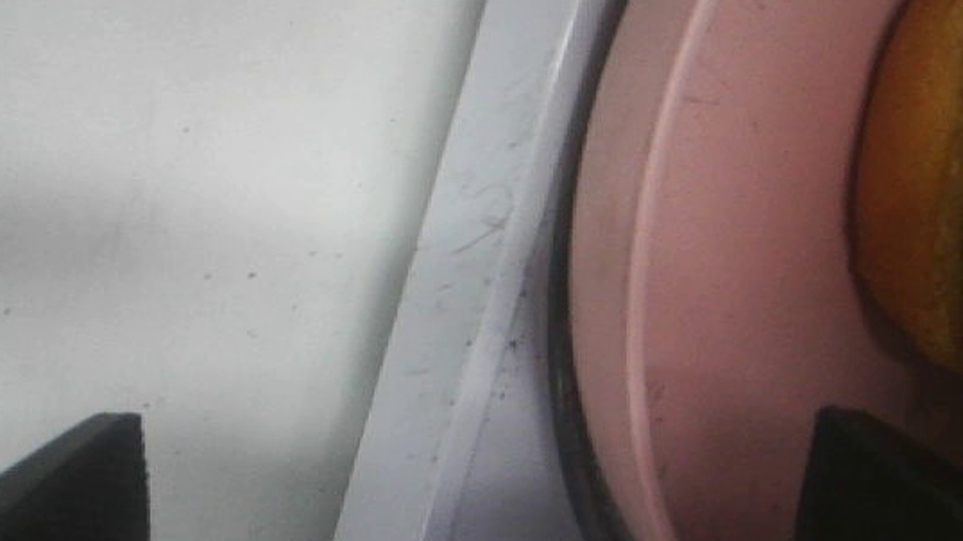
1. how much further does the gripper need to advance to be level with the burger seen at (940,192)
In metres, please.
roughly 0.080 metres
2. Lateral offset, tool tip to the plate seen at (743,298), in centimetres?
6.1 centimetres to the right
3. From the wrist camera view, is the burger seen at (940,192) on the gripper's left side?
no
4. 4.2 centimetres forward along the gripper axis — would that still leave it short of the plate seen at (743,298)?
yes
